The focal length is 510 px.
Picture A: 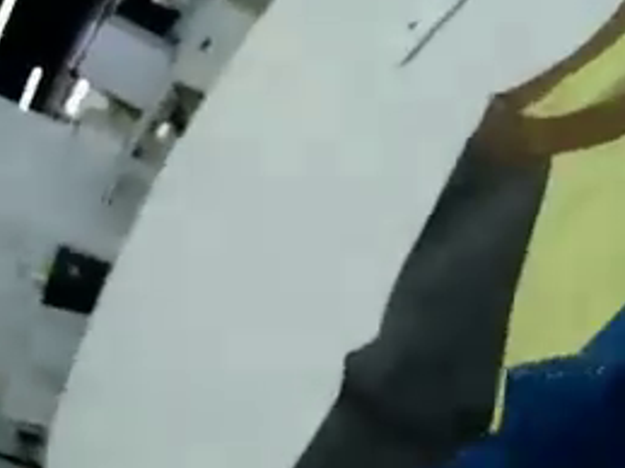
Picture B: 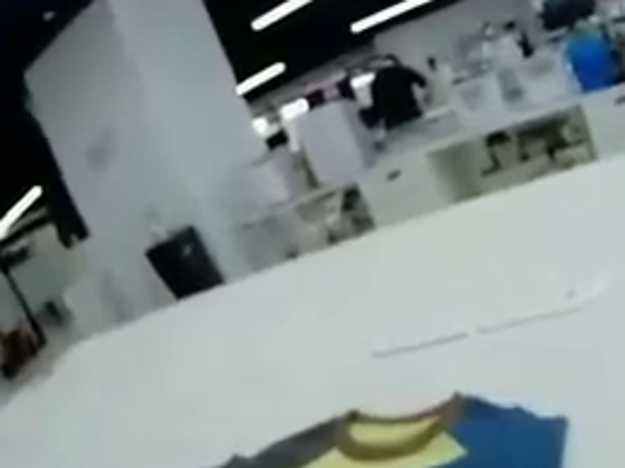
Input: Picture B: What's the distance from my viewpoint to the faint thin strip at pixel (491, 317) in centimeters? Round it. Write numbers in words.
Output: Fifty-seven centimetres
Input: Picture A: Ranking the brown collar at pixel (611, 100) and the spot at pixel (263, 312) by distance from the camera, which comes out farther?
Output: The spot at pixel (263, 312)
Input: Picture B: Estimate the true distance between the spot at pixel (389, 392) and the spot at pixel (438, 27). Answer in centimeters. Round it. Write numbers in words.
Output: Seven hundred forty-four centimetres
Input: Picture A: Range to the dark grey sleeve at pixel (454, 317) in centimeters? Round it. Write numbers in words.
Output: Twenty centimetres
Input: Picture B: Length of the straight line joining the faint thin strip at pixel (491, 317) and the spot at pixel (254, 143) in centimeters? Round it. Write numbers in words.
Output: Three hundred thirty-five centimetres
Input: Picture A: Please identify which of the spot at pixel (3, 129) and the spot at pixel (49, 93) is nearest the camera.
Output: The spot at pixel (3, 129)
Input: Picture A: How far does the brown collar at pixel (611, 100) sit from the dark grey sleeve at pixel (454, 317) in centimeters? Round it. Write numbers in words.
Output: Eleven centimetres
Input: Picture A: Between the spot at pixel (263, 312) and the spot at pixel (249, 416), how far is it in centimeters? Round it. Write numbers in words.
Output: Eight centimetres
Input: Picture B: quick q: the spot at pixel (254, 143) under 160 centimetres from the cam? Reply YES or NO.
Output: NO
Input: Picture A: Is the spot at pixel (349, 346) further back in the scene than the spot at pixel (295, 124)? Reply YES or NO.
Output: NO
